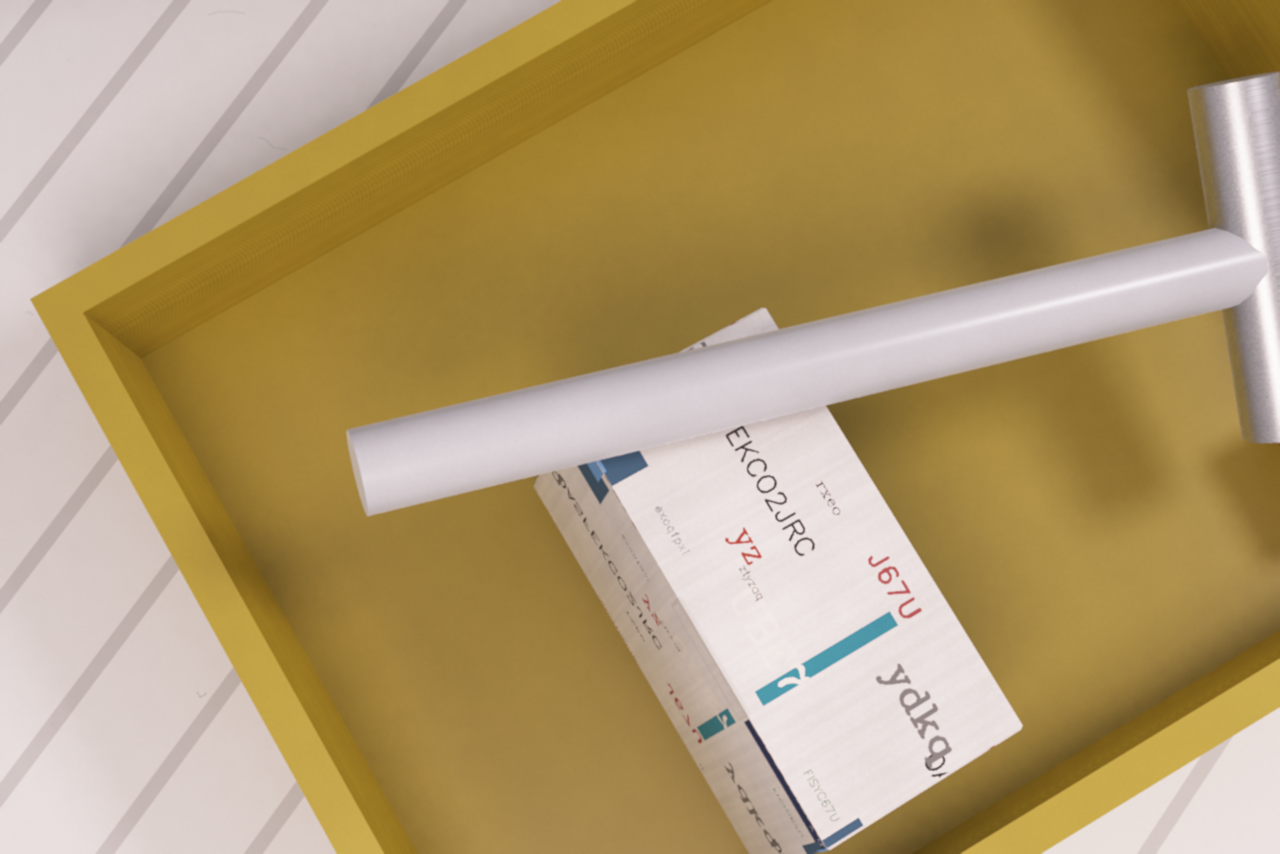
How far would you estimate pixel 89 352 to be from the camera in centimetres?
62.0

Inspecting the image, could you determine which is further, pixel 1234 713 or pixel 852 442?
pixel 852 442

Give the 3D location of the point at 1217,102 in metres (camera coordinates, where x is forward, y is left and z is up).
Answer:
(0.603, -0.172, 0.097)

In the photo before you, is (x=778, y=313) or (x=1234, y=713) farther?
(x=778, y=313)

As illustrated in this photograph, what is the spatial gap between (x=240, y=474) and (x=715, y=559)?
191mm

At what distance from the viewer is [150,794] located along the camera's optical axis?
672mm

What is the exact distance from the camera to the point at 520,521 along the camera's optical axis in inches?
26.91

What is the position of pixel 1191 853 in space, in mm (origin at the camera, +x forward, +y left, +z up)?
(667, -182, -141)

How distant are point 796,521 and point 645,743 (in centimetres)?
12.2

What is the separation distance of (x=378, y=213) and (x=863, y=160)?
0.17 m

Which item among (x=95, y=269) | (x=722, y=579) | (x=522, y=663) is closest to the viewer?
(x=722, y=579)

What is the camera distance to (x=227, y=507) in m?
0.69

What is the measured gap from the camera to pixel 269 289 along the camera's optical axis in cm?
69.7

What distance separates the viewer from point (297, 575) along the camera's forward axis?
2.234ft

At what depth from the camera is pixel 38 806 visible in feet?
2.20

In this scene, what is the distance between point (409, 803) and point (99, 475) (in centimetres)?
15.5

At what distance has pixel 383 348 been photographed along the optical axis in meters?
0.69

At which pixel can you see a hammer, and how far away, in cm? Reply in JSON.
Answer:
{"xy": [890, 339], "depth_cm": 58.2}
